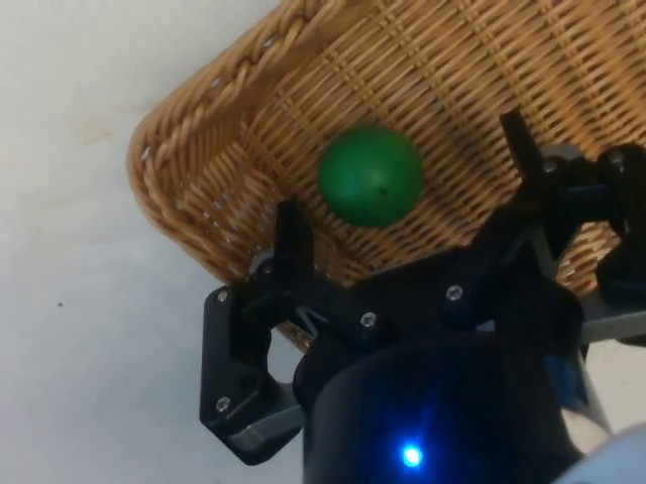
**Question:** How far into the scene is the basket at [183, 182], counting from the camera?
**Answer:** 25.0 centimetres

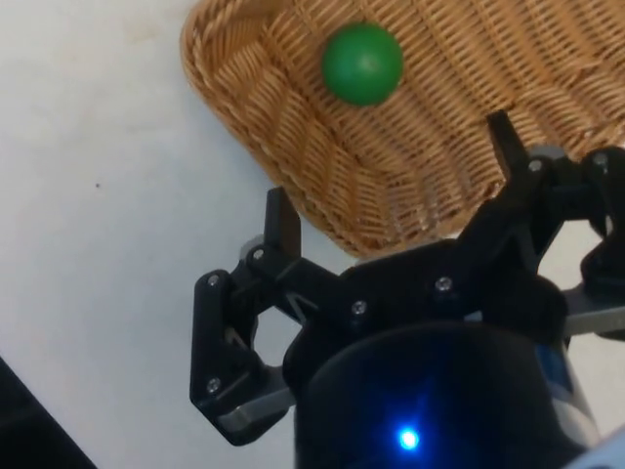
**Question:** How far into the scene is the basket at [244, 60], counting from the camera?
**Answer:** 33.3 centimetres

